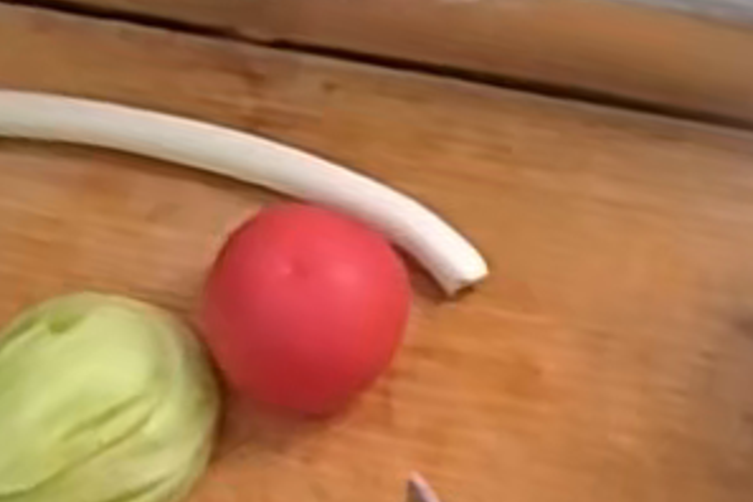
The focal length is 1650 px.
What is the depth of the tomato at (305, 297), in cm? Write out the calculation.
Endpoints: (305, 203), (305, 417)
Real size ≈ 7.4 cm
Size in pixels = 417 − 203 = 214 px
Depth = focal length × real size ÷ size in pixels = 1650 × 7.4 ÷ 214 = 57.1 cm
